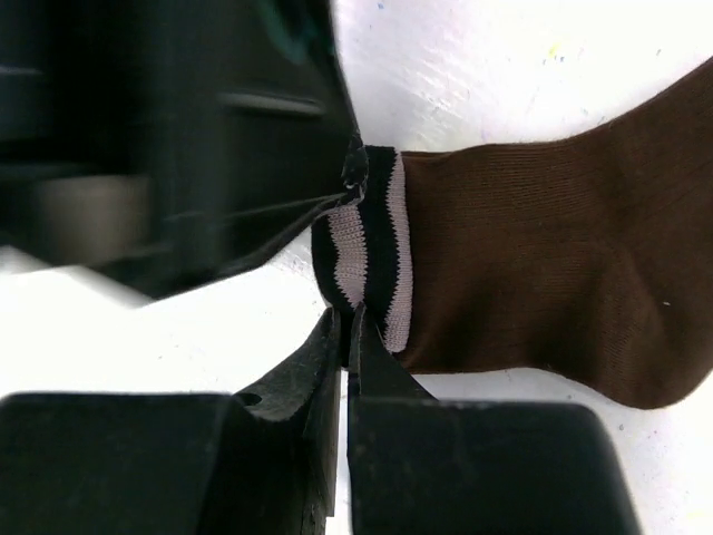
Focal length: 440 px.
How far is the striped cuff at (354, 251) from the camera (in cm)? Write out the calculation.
True size ≈ 3.2 cm
Endpoints: (314, 255), (409, 247)
Size in pixels = √((409 - 314)² + (255 - 247)²) = 95 px
Depth = focal length × true size / size in pixels = 440 × 3.2 / 95 = 14.8 cm
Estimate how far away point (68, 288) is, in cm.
17.9
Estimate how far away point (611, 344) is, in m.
0.145
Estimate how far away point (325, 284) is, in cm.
14.5
